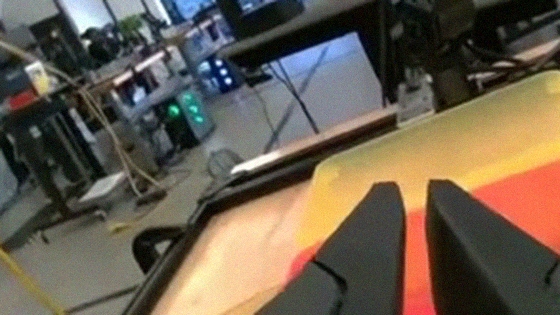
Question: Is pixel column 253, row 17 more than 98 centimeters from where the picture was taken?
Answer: Yes

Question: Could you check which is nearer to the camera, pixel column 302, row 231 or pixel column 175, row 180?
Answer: Pixel column 302, row 231

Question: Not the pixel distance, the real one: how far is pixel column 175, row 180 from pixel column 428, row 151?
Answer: About 388 centimeters

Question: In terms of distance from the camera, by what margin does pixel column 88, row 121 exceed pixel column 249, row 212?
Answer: About 395 centimeters

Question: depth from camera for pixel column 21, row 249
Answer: About 481 centimeters

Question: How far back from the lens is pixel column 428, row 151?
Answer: About 59 centimeters

